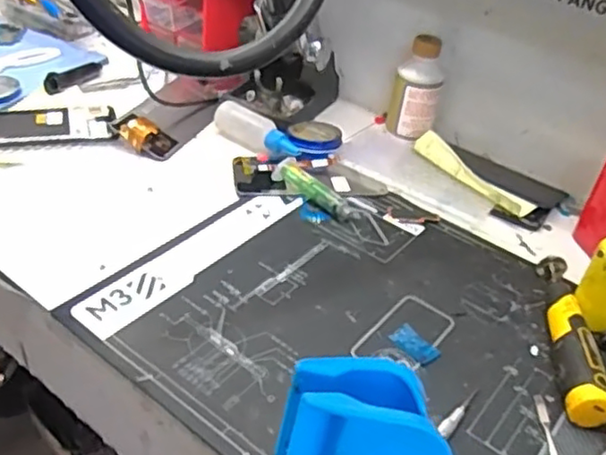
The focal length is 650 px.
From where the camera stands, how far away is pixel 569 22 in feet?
2.053

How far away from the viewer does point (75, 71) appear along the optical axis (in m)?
0.765

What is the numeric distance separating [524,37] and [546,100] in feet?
0.225

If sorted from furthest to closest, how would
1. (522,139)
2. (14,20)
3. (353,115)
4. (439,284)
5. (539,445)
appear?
(14,20), (353,115), (522,139), (439,284), (539,445)

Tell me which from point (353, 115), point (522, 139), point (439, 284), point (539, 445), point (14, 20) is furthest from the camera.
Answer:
point (14, 20)

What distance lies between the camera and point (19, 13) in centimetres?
88.6

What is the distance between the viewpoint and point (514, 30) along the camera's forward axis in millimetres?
662

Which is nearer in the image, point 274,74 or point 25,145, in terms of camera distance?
point 25,145

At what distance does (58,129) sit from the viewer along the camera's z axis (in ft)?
2.201

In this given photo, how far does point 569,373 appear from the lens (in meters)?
0.468

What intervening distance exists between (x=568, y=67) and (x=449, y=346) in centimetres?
32.1

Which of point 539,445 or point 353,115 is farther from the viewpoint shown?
point 353,115

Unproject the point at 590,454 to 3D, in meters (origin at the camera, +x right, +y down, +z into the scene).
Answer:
(0.193, 0.152, 0.441)

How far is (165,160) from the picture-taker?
2.224 feet

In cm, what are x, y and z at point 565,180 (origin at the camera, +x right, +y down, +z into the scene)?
(27.8, -5.0, 69.7)

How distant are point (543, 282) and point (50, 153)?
48.7cm

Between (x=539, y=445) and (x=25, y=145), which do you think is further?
(x=25, y=145)

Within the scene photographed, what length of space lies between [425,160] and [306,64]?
17.9 centimetres

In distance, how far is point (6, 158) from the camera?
63.0cm

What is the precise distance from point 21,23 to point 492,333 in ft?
2.442

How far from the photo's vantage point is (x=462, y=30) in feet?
2.269

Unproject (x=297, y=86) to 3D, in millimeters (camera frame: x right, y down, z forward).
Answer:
(-6, -167, 767)

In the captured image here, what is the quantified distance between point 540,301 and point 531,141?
0.217 m
